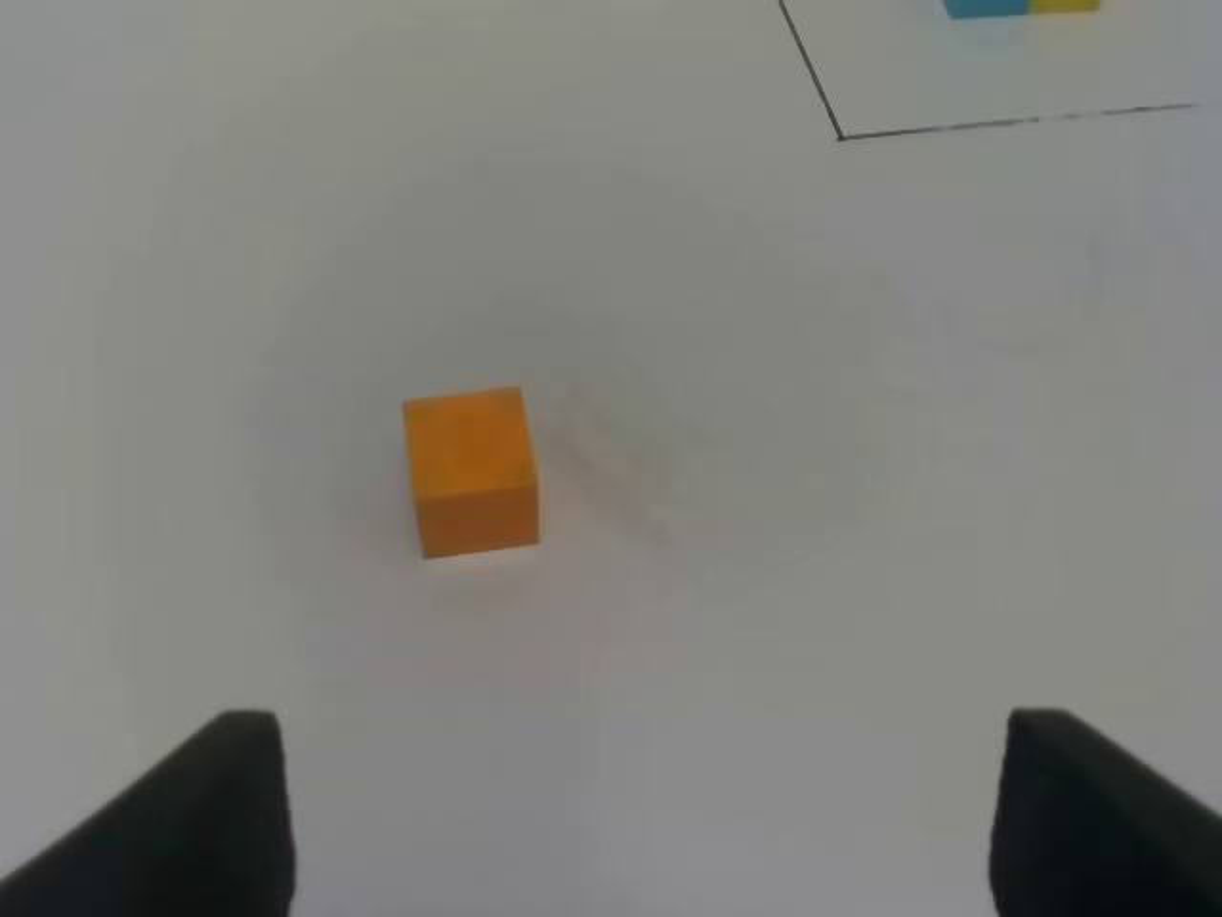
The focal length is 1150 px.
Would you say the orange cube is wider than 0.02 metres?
yes
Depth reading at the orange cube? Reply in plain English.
I'd say 0.360 metres.
